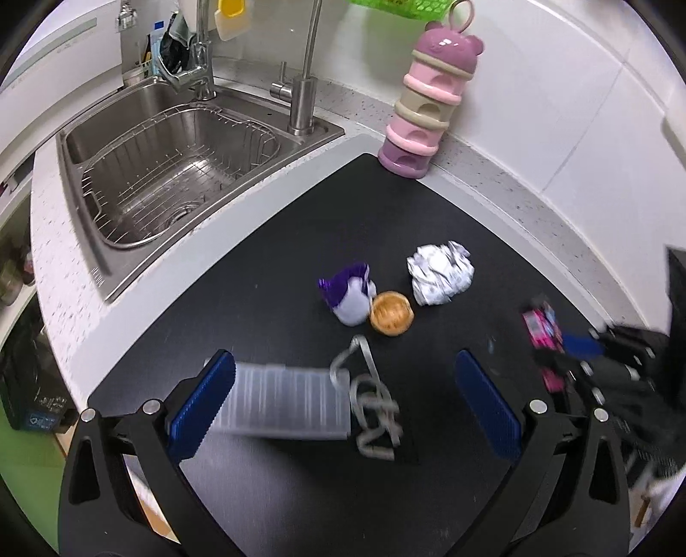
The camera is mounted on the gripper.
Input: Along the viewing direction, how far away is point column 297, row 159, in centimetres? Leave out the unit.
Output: 32.0
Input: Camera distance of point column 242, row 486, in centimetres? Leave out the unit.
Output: 13.3
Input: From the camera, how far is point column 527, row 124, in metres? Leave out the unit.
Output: 0.247
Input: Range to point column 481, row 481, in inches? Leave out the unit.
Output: 6.1
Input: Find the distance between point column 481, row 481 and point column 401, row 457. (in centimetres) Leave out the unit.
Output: 8.8
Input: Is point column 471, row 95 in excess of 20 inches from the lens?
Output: No.
